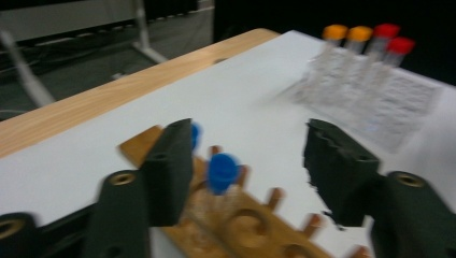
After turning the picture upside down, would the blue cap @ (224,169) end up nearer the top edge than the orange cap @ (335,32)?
yes
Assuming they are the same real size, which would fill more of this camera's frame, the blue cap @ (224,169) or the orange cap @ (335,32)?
the blue cap
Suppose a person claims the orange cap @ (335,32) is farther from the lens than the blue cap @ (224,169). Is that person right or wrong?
right
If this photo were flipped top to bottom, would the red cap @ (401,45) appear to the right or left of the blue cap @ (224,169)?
right
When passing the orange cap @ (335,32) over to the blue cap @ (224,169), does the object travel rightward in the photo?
no
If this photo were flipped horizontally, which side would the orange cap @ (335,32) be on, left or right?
left
